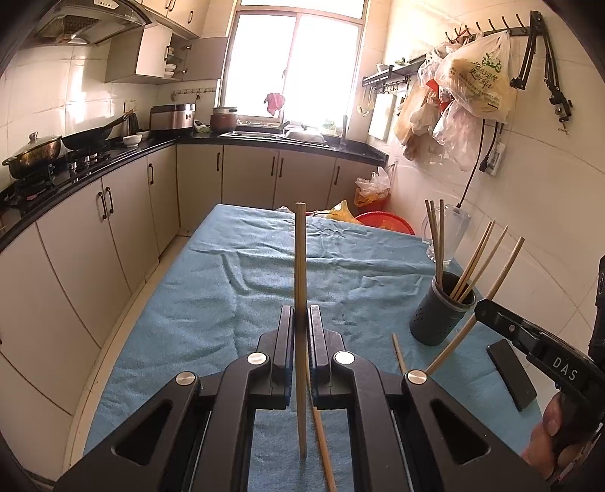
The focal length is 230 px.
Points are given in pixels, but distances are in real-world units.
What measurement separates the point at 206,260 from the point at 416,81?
1.33 metres

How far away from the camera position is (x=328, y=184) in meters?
1.50

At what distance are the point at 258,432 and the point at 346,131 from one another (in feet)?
6.61

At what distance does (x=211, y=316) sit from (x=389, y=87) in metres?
1.78

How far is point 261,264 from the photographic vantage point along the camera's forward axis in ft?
1.40

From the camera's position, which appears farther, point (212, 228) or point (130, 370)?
point (212, 228)

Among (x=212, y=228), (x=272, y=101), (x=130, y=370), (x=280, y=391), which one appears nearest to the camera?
(x=280, y=391)

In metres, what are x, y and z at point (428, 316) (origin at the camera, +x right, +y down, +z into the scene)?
(0.195, 0.098, 0.307)

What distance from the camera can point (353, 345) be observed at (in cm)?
30.9

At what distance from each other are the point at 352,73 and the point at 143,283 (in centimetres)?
223.8

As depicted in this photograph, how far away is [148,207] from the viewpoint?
112.8cm

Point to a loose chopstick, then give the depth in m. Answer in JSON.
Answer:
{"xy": [323, 446], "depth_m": 0.179}

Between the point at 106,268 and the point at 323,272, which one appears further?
the point at 106,268

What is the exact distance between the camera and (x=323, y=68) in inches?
60.18

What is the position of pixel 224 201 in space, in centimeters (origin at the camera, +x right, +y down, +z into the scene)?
(-54.1, -35.7, 155.0)

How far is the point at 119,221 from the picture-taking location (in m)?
0.87

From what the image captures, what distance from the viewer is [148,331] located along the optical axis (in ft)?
0.83

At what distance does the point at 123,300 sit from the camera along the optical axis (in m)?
0.95

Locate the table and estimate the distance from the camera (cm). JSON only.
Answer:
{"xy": [264, 265], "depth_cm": 42.5}
